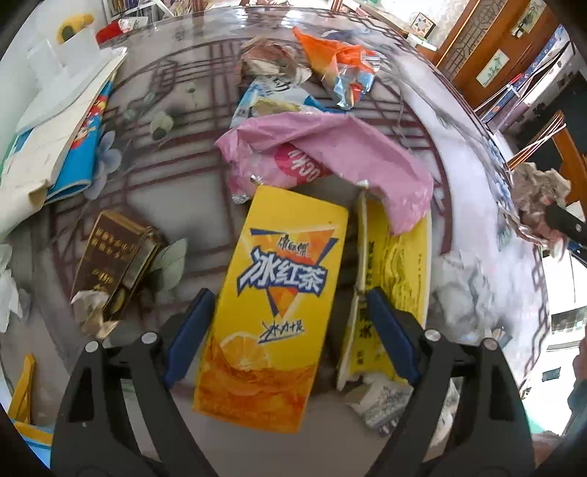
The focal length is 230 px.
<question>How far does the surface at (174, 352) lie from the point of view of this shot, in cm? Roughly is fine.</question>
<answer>7 centimetres</answer>
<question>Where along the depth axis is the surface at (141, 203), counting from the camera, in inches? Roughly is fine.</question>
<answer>6 inches</answer>
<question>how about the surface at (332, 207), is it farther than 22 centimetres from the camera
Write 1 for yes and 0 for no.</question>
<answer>0</answer>
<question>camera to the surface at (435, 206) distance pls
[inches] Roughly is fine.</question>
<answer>7 inches</answer>
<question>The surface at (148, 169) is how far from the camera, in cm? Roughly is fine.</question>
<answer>16 centimetres</answer>
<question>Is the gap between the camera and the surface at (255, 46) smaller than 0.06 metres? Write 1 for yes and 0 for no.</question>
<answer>0</answer>
